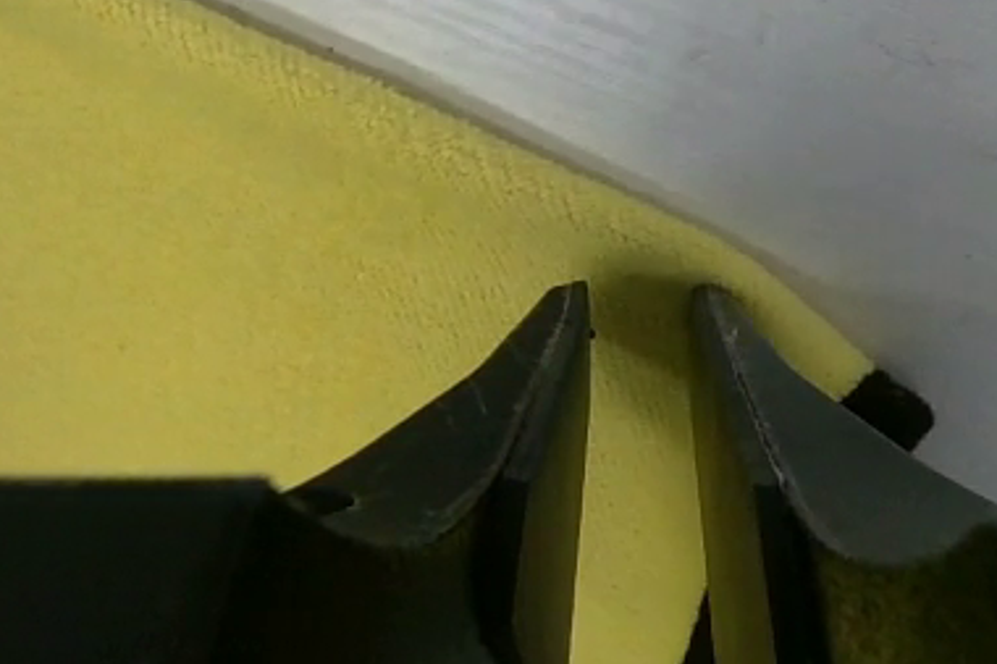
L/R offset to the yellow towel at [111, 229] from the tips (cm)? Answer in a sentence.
The side-to-side move that centers the gripper on the yellow towel at [111, 229] is 9.7 cm to the left.
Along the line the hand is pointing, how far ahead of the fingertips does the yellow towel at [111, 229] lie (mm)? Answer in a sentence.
Counting only the direction the gripper points, the yellow towel at [111, 229] is ahead of the jaw tips by 33 mm.
